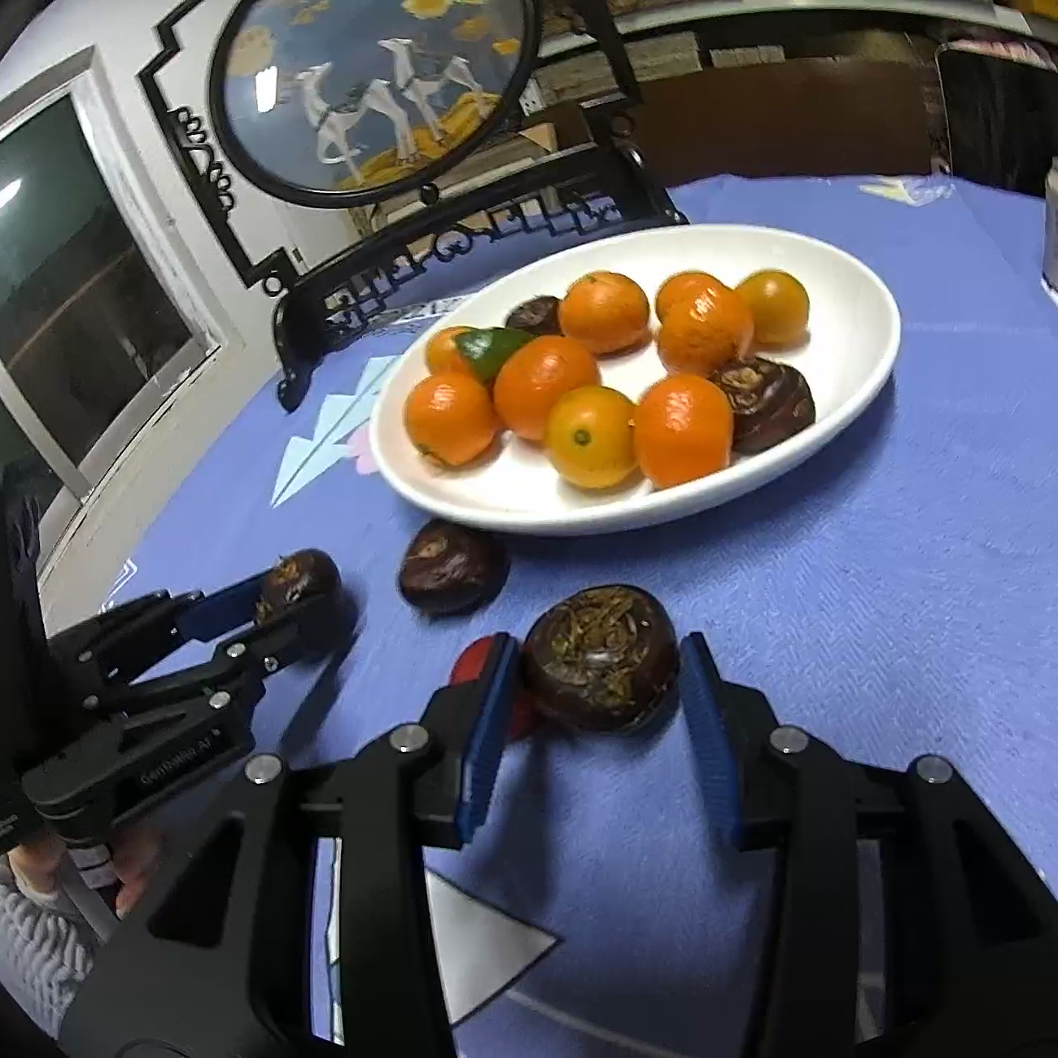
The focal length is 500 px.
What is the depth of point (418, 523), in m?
0.220
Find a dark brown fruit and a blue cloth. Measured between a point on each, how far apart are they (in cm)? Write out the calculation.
Dark brown fruit: pixel (603, 652), depth ≈ 11.6 cm
Blue cloth: pixel (1005, 578), depth ≈ 11.9 cm
Difference in the image plane ≈ 12.8 cm
Depth difference = 11.9 − 11.6 = 0.3 cm
Total distance = √(difference in the image plane² + depth difference²) = √(12.8² + 0.3²) = 12.8 cm
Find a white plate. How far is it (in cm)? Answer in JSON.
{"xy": [847, 358], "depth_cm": 18.5}
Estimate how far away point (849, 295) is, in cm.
20.1
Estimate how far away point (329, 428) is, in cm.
32.3
